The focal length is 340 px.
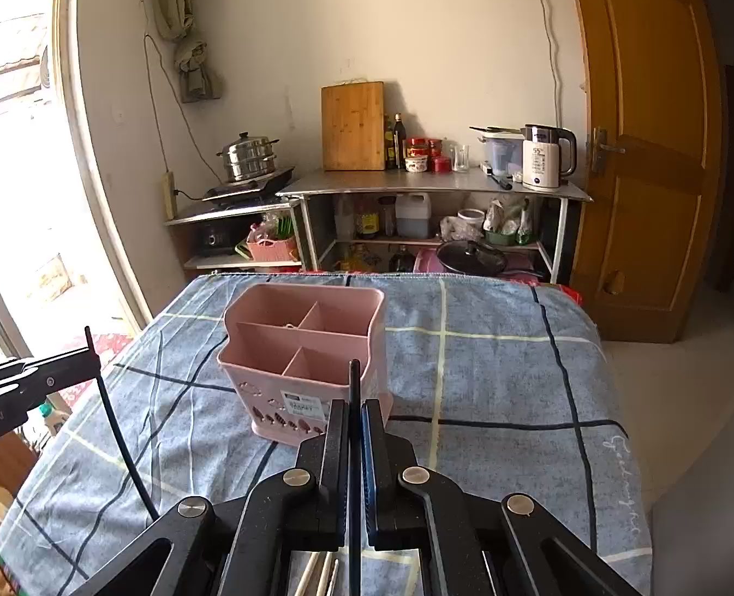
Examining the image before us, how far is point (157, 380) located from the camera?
428 mm

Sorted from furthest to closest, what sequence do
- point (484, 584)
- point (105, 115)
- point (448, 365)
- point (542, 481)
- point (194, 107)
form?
point (194, 107) > point (105, 115) > point (448, 365) > point (542, 481) > point (484, 584)

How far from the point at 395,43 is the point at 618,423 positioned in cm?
164.9

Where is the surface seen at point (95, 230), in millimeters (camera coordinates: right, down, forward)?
(-1194, -335, 1110)

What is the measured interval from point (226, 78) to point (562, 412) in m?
2.005

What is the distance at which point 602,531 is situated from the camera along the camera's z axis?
0.622 ft

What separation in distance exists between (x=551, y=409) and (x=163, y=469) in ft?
1.479

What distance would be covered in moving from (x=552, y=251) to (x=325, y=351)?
134.2 cm

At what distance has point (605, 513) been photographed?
0.667 ft

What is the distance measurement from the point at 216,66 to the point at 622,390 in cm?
257.5

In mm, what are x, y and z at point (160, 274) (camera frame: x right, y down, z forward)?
(-1017, -137, 1437)

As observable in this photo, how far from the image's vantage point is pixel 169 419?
36.2 cm

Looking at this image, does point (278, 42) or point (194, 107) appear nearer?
point (278, 42)

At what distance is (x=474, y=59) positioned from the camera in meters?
1.199

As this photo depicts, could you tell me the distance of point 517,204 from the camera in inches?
53.62

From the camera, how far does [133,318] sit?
1382mm

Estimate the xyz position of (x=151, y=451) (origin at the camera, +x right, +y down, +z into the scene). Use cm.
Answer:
(-26.2, 18.2, 31.6)

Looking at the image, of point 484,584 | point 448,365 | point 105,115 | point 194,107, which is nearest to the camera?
point 484,584

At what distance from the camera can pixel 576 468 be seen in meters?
0.254

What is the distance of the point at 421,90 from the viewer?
1.346 metres

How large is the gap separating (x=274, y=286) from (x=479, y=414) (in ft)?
0.855

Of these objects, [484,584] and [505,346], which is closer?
[484,584]

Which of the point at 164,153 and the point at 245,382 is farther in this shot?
the point at 164,153
